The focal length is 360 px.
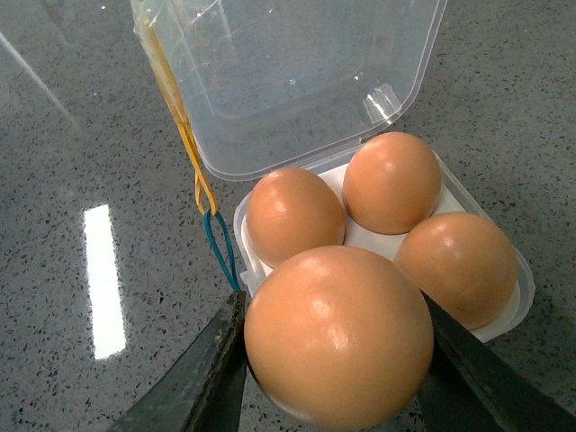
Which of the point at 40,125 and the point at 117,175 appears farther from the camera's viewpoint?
the point at 40,125

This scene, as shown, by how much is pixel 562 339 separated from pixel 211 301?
0.161 m

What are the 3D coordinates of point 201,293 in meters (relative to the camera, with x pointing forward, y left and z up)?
(0.185, 0.045, -0.038)

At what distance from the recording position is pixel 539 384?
0.480 ft

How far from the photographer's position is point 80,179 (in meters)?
0.240

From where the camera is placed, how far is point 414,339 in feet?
0.232

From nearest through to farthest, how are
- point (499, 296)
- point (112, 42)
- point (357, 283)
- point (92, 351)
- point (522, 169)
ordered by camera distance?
point (357, 283) → point (499, 296) → point (92, 351) → point (522, 169) → point (112, 42)

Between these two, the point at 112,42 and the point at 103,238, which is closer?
the point at 103,238

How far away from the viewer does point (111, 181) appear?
23.6cm

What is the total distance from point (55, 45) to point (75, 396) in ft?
1.103

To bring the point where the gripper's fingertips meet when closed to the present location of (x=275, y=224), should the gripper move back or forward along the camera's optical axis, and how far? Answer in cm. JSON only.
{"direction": "forward", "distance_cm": 3.6}

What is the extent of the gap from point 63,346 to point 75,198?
3.84 inches

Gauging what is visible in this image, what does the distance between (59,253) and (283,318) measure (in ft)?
0.626

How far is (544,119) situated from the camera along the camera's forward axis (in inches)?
8.73

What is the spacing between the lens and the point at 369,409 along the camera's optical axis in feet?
0.224

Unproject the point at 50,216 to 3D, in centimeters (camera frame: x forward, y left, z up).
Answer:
(22.6, 15.2, 0.3)

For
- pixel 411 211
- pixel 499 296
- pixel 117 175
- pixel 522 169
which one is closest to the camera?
pixel 499 296

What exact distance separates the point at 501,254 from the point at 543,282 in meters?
0.071

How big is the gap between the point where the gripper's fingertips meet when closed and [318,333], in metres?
0.030

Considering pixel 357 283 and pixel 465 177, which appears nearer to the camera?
pixel 357 283

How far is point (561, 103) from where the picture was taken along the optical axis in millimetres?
227

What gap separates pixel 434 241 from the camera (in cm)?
12.3

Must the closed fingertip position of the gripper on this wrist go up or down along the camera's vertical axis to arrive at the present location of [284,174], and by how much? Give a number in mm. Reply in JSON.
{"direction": "up", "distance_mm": 41}

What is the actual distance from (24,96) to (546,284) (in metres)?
0.396

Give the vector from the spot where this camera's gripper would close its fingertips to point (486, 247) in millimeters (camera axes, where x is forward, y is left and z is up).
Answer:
(18, -58, 14)

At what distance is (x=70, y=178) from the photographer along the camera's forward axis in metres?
0.242

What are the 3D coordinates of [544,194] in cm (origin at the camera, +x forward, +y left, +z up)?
(19.3, -13.9, 1.4)
